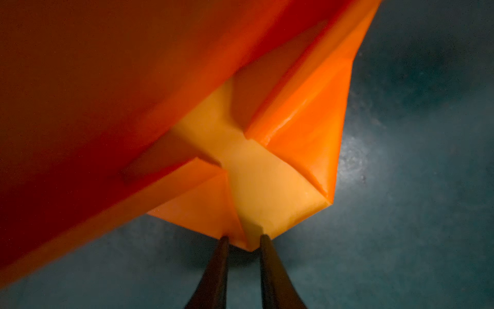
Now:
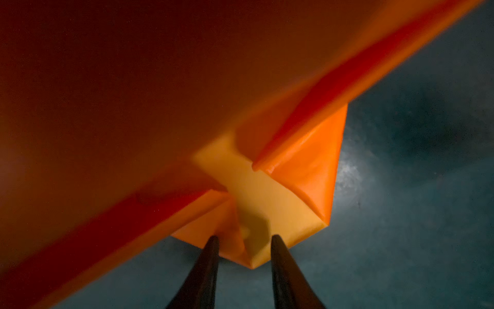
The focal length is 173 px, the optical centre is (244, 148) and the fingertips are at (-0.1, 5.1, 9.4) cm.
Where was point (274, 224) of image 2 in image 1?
[272, 203]
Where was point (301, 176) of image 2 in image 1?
[300, 147]
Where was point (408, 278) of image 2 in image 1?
[417, 258]
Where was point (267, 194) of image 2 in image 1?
[263, 169]
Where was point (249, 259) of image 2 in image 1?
[247, 240]
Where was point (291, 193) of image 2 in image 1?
[289, 167]
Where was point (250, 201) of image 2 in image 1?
[246, 177]
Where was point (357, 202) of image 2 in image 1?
[362, 176]
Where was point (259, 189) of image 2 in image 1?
[255, 163]
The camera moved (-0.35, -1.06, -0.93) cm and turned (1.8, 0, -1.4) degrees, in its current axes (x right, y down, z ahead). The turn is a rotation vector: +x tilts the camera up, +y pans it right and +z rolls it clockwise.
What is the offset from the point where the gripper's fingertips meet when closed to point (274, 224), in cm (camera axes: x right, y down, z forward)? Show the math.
Match in image 1: (272, 203)
Lens distortion: small, but non-square pixels can throw off triangulation
Depth: about 9.2 cm
Right of the camera: about 1.6 cm
Down from the camera: about 3.8 cm
From the fingertips = (right, down, depth) - fingertips = (1.6, 3.8, 9.2) - (-0.1, 5.1, 9.4) = (1.7, -1.3, -0.2) cm
If I closed now, would that point be between the fingertips? maybe
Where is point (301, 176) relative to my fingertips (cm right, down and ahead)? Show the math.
Match in image 1: (300, 147)
Lens distortion: small
With the camera's turn undone = (300, 147) rotated by (-1.8, 0, 1.4) degrees = (300, 154)
Shift in y = 154 - 176 = -22 px
Pixels from centre = 154 - 148 = 6 px
Depth = (focal length * move down - pixels from centre * move ahead) / shift = (173 * (-1.06) - 6 * (-0.93)) / (-22) = (-183.38 - (-5.58)) / (-22) = -177.8 / (-22) = 8.1 cm
Right of the camera = (x - centre x) * depth / focal length = (301 - 244) * 8.1 / 173 = 2.7 cm
Down from the camera = (y - centre y) * depth / focal length = (176 - 148) * 8.1 / 173 = 1.3 cm
From the fingertips = (right, down, depth) - fingertips = (2.7, 1.3, 8.1) - (-0.1, 5.1, 9.4) = (2.8, -3.8, -1.3) cm
If I closed now, would that point be between the fingertips? no
